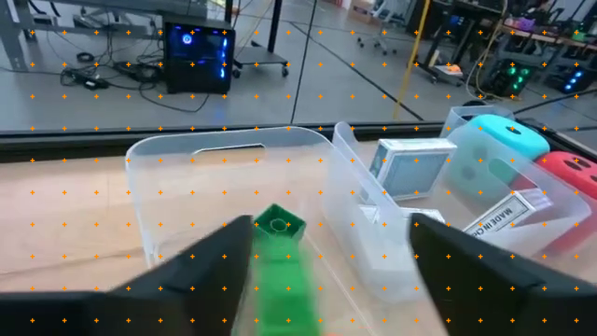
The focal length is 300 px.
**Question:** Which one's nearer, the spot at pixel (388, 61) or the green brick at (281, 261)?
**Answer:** It's the green brick at (281, 261).

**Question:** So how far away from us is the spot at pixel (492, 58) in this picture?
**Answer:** Estimated at 11.9 feet.

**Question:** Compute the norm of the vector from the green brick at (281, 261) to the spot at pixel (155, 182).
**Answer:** Looks like 0.5 feet.

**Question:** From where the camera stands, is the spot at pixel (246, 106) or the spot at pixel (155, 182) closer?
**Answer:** the spot at pixel (155, 182)

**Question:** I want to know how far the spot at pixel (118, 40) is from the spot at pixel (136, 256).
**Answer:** Around 10.0 feet.

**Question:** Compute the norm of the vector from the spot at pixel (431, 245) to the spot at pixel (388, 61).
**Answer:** approx 15.4 feet

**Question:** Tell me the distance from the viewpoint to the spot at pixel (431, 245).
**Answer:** Somewhere near 0.3 feet.

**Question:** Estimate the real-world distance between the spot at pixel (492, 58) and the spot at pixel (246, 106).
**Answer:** Looks like 10.4 feet.

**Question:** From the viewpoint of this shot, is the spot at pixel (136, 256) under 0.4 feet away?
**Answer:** No.

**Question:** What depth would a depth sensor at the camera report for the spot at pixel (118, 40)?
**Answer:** 8.5 feet, roughly.

